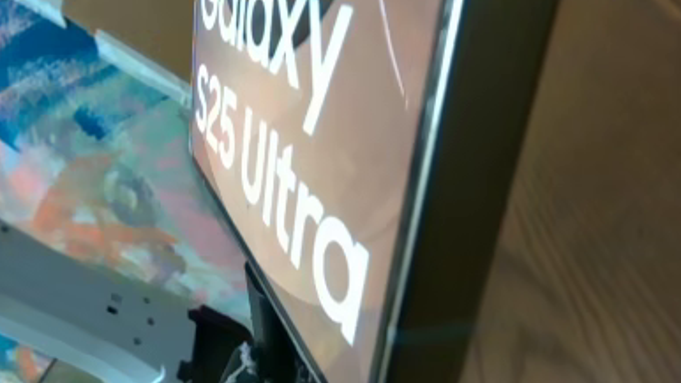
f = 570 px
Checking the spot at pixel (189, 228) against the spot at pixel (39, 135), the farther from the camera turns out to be the spot at pixel (189, 228).
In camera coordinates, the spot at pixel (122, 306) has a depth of 0.381 m.
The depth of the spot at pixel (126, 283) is 0.390 m.
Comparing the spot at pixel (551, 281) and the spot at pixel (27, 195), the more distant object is the spot at pixel (27, 195).
